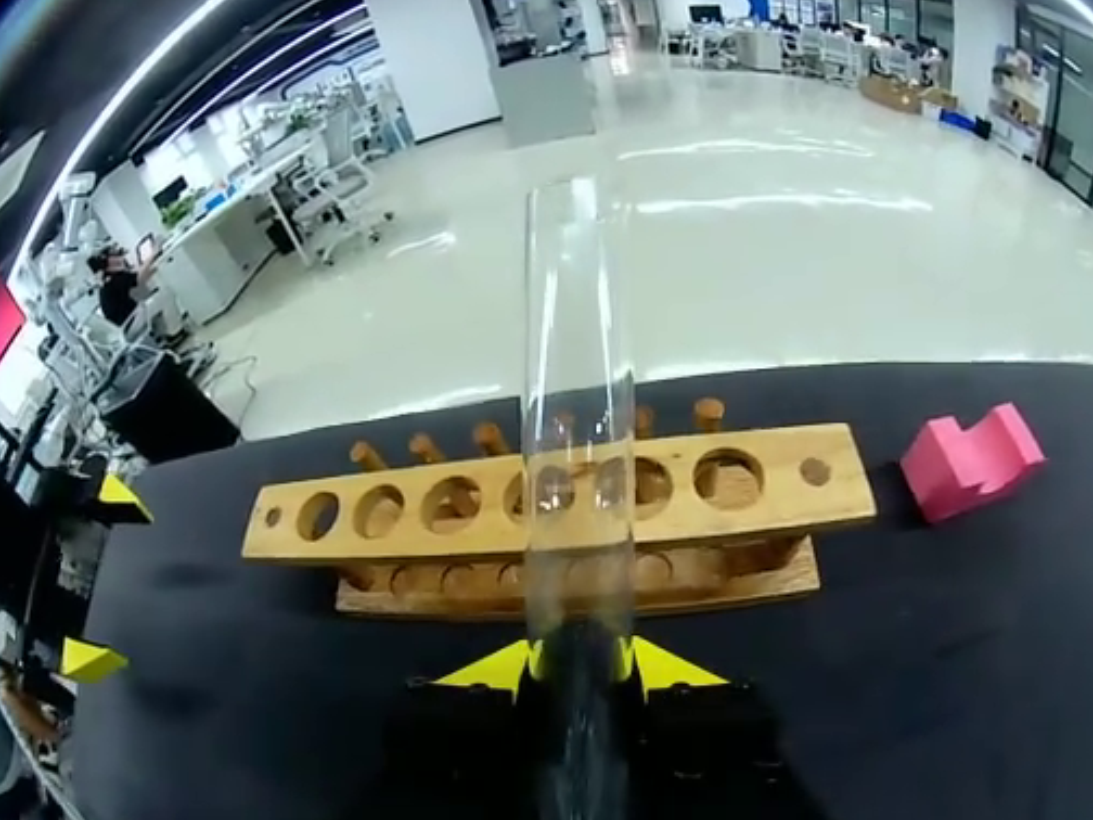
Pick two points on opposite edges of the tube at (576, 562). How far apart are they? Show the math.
Physical span ~ 2.2 cm
Edge pixels: (525, 562), (632, 562)
Apparent span = 632 - 525 = 107 px
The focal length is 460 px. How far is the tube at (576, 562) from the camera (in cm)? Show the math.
Distance = focal length * physical span / apparent span = 460 * 2.2 / 107 = 9.5 cm
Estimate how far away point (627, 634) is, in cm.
9.3
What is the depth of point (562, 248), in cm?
10.2
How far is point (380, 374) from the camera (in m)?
1.585
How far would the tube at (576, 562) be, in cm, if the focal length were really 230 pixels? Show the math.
Distance = focal length * physical span / apparent span = 230 * 2.2 / 107 = 4.7 cm
